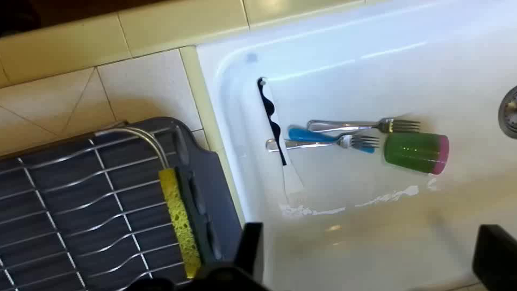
Work out how long the green cup at (415, 151) is.
=> 103 mm.
Ranking the yellow sponge at (167, 174) and the dish rack at (59, 227) by distance from the camera, which comes out farther?
=> The dish rack.
The green cup at (415, 151) — how wide is it in reality?
=> 59 mm.
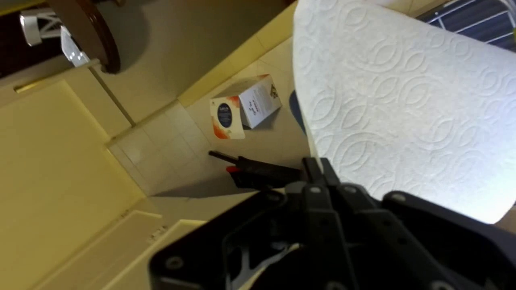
The box at (246, 103) — how wide is it in reality?
=> 135 mm.
